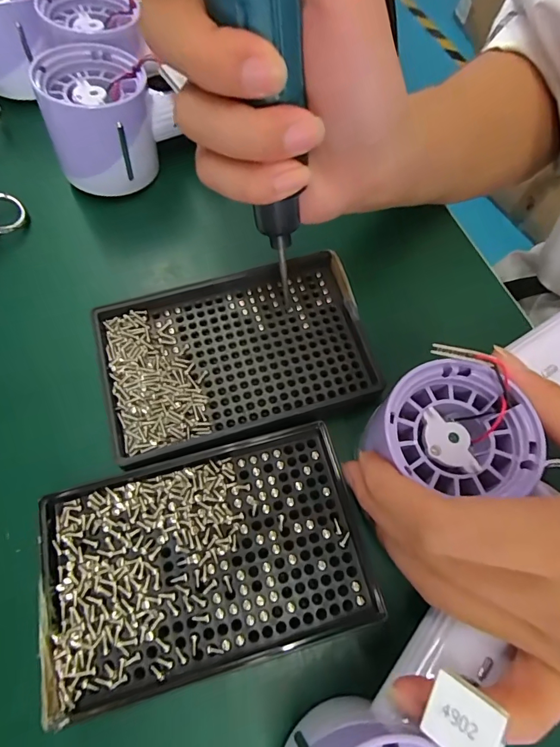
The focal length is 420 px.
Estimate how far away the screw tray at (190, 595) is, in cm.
18.5
